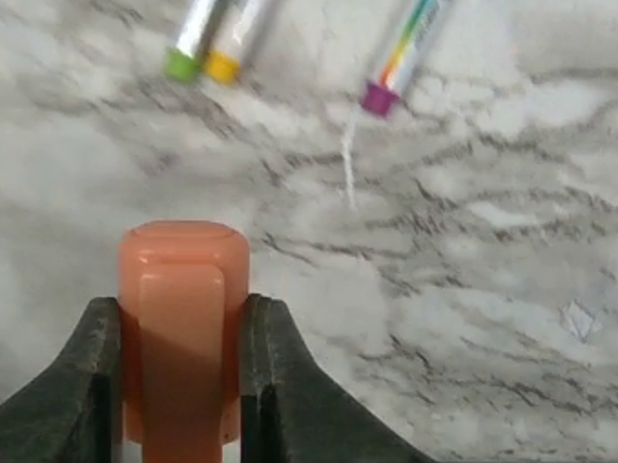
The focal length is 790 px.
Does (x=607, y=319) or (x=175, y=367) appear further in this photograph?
(x=607, y=319)

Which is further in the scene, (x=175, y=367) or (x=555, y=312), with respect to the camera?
(x=555, y=312)

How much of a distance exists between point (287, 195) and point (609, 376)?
106 millimetres

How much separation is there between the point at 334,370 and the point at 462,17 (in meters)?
0.111

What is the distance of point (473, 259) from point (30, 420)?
0.558ft

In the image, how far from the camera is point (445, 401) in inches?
9.38

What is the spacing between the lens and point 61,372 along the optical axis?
99 millimetres

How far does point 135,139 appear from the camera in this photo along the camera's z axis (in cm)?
24.7

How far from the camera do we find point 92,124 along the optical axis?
0.248 meters

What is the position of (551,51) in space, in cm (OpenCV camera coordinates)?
(6.9, -5.1, 23.2)

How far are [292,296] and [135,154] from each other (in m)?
0.067

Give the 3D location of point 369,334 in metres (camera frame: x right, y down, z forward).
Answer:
(0.017, 0.031, 0.240)

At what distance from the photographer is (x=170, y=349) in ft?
0.368

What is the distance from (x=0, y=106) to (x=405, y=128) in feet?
0.430

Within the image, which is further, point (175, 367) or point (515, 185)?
point (515, 185)

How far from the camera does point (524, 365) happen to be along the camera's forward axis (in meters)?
0.235

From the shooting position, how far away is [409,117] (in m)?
0.237

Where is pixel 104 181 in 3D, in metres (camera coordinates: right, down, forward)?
(-0.066, -0.016, 0.248)

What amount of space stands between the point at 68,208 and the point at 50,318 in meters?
0.036

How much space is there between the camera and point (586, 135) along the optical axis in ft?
0.761

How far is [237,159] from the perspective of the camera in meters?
0.243
